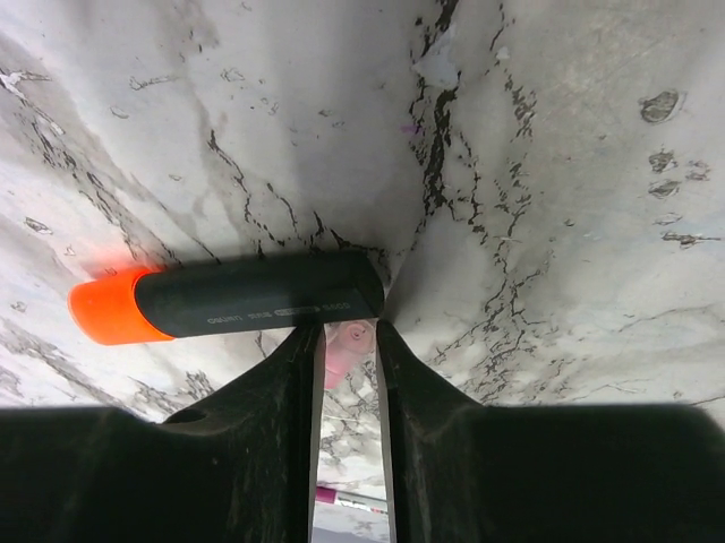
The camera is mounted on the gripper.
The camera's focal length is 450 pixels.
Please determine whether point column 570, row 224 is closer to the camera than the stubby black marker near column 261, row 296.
Yes

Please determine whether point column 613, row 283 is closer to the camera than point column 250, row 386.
No

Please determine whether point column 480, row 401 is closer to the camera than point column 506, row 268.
No

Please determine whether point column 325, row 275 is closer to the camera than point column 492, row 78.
No

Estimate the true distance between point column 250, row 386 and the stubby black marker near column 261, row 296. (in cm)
3.9

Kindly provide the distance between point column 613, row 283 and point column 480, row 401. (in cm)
8.9

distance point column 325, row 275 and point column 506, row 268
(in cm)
4.7

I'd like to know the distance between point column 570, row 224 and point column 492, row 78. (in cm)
4.0

